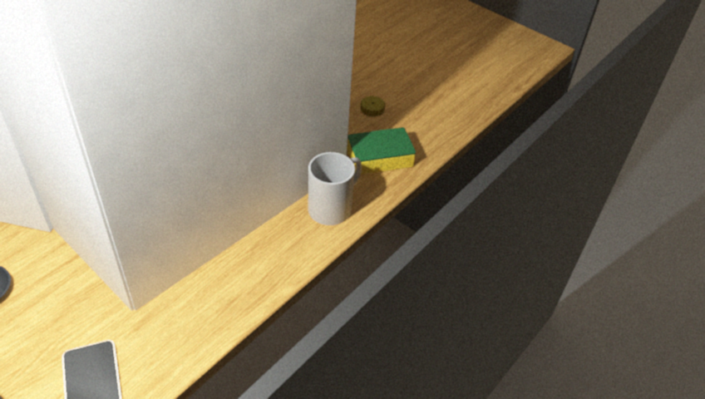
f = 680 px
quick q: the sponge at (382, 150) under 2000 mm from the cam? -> Yes
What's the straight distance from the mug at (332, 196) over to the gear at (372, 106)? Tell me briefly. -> 321 mm or so.
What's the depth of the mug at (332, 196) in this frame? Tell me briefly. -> Somewhere near 1120 mm.
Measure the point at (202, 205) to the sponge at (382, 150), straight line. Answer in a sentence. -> It comes to 380 mm.
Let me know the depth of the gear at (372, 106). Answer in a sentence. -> It's roughly 1373 mm from the lens.
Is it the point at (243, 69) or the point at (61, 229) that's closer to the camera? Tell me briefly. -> Going with the point at (243, 69).
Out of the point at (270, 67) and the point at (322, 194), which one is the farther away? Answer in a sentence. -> The point at (322, 194), it's more distant.
